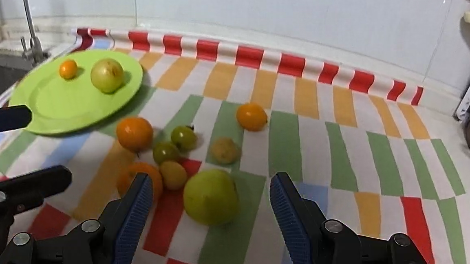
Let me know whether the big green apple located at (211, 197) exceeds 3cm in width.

yes

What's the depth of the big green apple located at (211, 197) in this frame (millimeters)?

185mm, roughly.

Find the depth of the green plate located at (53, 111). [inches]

About 12.1in from the camera.

